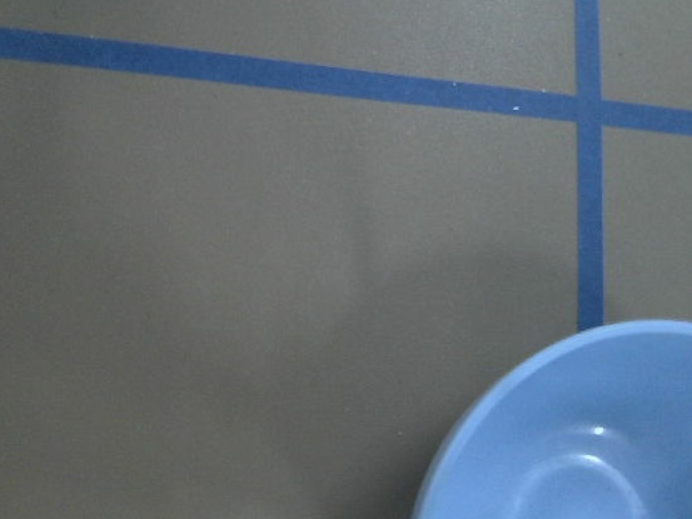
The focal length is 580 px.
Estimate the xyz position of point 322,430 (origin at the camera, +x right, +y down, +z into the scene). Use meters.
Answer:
(-0.007, 0.054, 0.184)

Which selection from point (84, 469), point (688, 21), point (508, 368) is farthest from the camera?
point (688, 21)

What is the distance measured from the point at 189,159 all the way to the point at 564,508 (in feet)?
0.539

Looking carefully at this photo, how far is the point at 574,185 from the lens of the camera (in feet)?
0.674

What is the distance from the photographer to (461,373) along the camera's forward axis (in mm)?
192

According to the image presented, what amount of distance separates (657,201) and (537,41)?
0.073 meters

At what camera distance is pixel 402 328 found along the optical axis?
19.1 cm

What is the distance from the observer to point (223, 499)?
177 millimetres

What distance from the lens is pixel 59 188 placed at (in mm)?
180

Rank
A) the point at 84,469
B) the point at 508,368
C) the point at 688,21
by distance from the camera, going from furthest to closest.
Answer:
the point at 688,21 > the point at 508,368 > the point at 84,469

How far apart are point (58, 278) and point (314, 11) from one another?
0.120m

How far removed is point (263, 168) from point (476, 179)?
0.073 m

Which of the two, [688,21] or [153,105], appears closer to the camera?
[153,105]

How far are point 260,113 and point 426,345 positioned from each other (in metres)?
0.094

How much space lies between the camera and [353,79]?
198mm

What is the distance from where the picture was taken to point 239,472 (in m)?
0.179

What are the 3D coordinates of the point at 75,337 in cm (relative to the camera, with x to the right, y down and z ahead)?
(-8.1, 2.3, 17.6)

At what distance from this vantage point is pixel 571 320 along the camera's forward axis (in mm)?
200

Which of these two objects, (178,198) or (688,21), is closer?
(178,198)

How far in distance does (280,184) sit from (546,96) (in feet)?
0.331

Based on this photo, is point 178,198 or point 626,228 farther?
point 626,228

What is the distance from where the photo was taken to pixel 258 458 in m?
0.180

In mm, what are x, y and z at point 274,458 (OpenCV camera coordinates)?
(-22, 62, 181)
